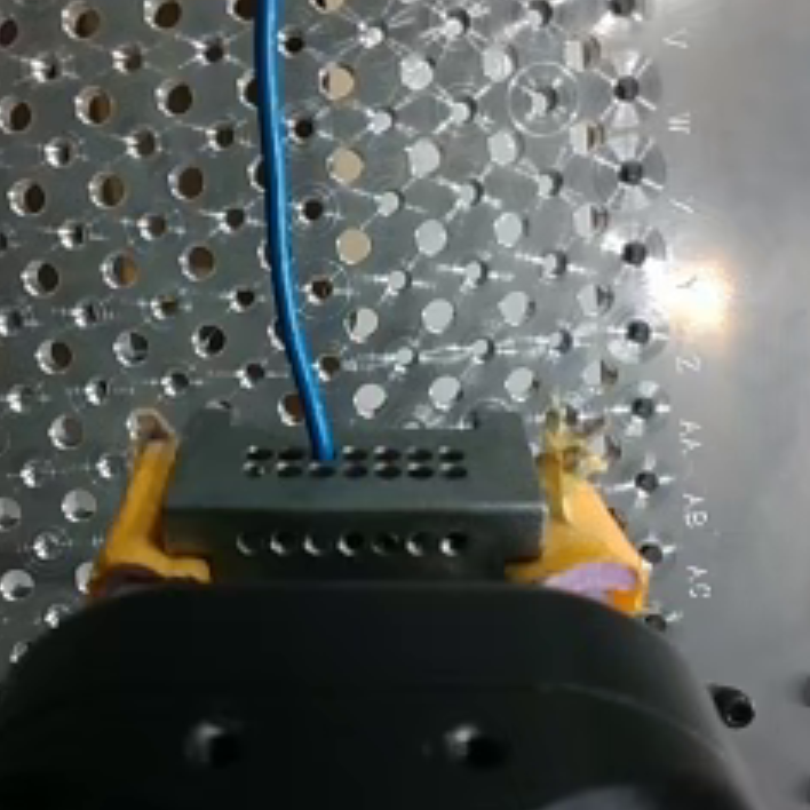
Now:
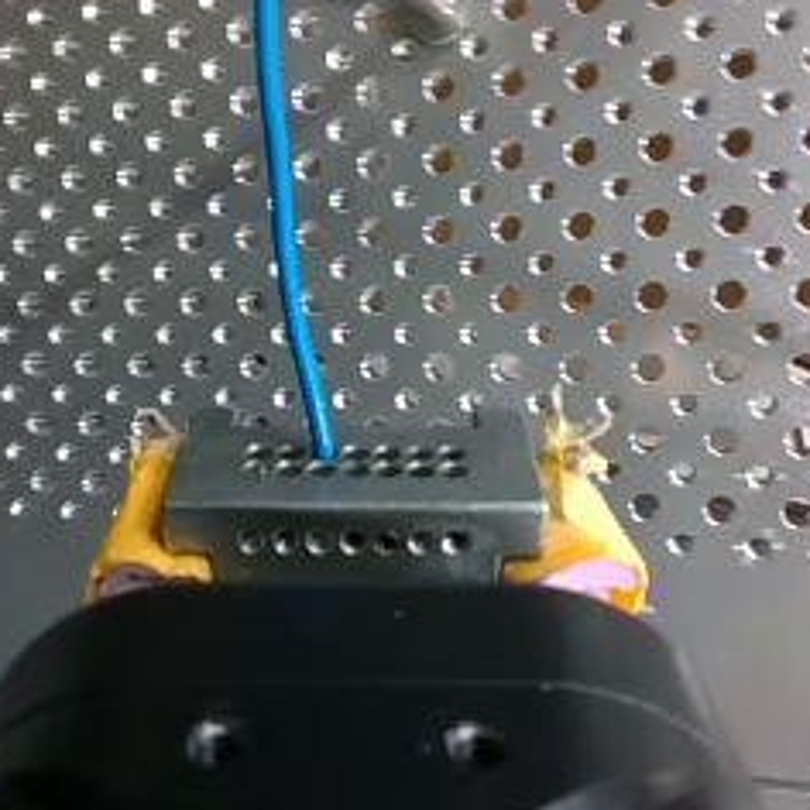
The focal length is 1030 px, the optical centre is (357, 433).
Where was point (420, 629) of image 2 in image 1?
on the gripper
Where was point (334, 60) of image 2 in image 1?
out of view
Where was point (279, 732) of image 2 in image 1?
on the gripper
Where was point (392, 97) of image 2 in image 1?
out of view
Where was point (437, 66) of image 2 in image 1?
out of view
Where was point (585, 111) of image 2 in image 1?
out of view
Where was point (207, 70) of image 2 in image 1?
out of view
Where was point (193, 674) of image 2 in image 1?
on the gripper
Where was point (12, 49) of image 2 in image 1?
out of view
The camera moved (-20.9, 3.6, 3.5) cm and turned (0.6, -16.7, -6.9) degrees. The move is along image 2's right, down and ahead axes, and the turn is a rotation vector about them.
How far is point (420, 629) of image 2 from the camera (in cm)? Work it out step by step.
Same point in image 1: it moves with the camera, so can't triangulate
Depth ≈ 8.5 cm
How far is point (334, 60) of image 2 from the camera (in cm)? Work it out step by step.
Same point in image 1: out of view, so can't triangulate
Depth ≈ 32.2 cm
